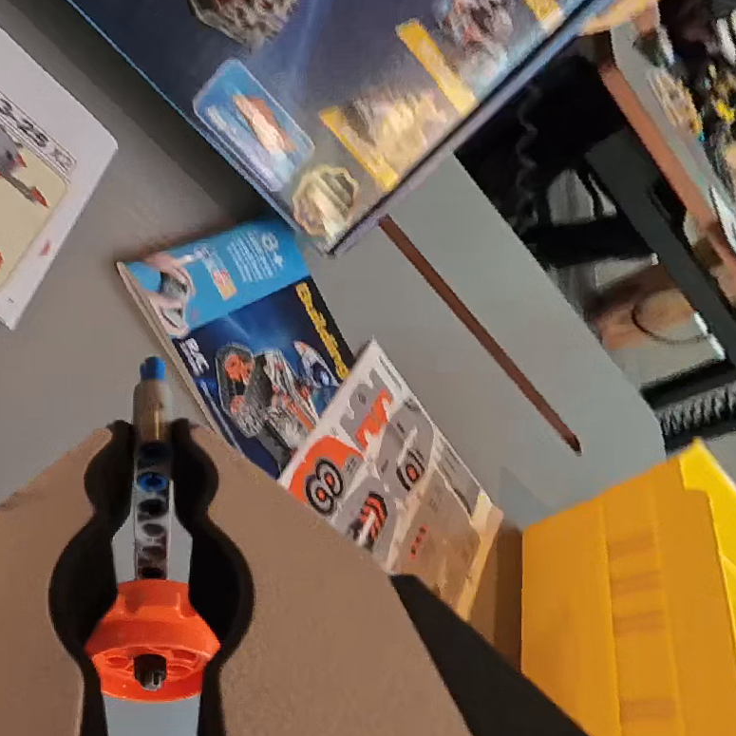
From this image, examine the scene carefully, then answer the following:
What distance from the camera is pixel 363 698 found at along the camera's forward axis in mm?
77

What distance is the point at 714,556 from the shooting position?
1.293 feet

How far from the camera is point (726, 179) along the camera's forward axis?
2.073 metres

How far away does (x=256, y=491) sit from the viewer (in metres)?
0.111

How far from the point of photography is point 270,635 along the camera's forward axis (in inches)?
3.25

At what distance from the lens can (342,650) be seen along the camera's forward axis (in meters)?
0.083

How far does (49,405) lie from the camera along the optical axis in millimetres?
246

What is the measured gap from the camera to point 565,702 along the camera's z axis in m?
0.388
